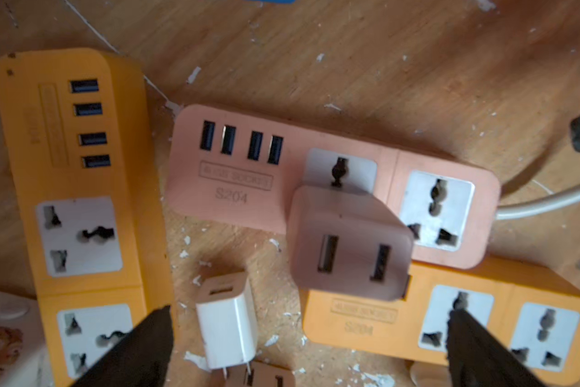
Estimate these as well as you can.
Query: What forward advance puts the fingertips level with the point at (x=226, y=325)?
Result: approx. 0.040 m
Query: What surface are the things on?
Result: They are on a worn, brown wood-like surface with pale flecks.
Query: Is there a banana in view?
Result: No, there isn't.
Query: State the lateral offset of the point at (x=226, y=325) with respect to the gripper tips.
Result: left: 0.041 m
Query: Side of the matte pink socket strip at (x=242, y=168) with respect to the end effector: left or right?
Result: left
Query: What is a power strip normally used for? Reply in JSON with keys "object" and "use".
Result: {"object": "power strip", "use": "powering several electrical devices from one outlet"}
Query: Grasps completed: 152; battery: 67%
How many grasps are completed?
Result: 152 grasps
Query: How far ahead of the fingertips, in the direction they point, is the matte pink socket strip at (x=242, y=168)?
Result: approx. 0.059 m
